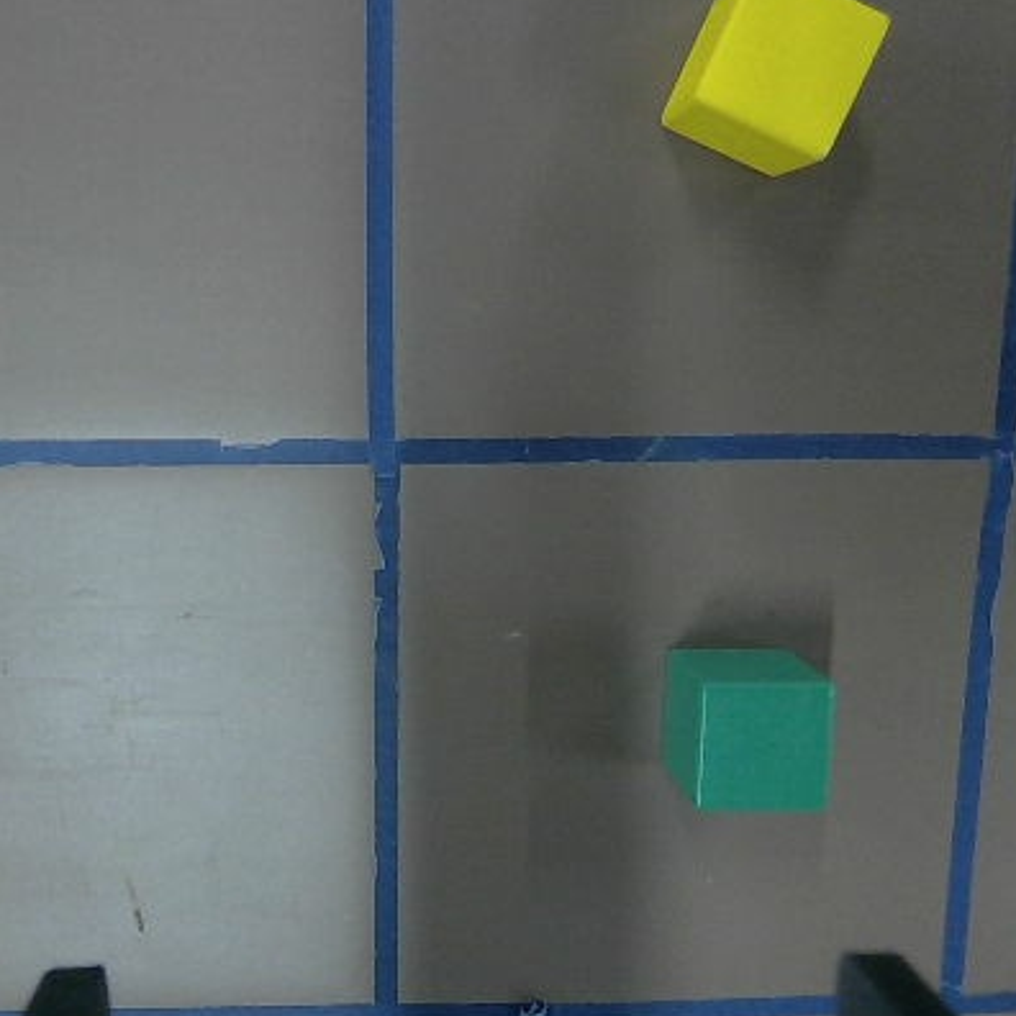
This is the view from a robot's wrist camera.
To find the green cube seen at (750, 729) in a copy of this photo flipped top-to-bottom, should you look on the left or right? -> Right
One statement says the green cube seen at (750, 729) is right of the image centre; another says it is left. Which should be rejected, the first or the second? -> The second
